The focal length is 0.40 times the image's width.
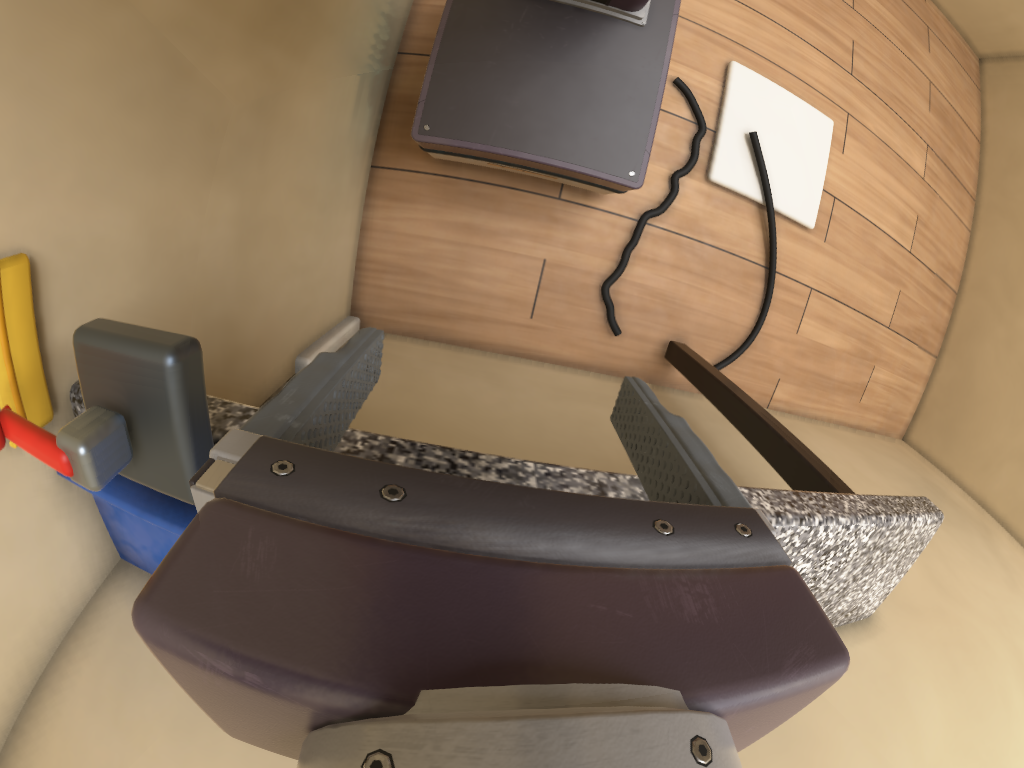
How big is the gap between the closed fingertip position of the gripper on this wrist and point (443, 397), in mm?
528

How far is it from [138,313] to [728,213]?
109.7cm

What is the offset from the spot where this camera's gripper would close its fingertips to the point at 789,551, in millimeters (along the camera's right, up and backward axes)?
(220, -134, -66)

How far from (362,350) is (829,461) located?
1.089 meters

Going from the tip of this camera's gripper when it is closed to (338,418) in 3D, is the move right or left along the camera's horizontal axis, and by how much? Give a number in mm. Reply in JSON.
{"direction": "left", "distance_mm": 52}

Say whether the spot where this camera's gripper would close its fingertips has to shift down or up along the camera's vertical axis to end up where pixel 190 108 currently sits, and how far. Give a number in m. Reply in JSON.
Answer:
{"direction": "up", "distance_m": 0.245}

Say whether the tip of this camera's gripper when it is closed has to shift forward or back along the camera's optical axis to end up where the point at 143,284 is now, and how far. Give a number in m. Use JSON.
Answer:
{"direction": "forward", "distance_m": 0.064}

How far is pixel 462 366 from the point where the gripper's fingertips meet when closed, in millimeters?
672

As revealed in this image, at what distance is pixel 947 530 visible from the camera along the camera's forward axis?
1.827 ft

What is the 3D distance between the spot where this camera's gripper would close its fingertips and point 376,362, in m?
0.056

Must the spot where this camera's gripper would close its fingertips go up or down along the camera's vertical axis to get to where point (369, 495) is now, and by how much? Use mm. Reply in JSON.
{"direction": "down", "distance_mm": 22}

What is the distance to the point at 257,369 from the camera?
0.511 m

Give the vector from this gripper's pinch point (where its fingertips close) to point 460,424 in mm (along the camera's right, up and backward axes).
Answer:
(-75, -66, -443)

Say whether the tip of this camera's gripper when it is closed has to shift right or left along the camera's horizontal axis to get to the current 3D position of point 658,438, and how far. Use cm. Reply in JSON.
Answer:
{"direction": "right", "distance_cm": 5.8}

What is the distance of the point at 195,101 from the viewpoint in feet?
0.758

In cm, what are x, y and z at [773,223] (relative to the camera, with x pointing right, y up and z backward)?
(64.1, 39.4, -81.4)

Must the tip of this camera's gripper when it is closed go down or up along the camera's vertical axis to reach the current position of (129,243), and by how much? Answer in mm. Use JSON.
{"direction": "up", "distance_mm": 111}

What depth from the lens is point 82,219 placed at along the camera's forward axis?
15.9cm

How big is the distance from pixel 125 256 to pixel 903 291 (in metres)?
1.797

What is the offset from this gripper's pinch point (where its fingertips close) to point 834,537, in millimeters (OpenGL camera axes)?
(273, -131, -66)
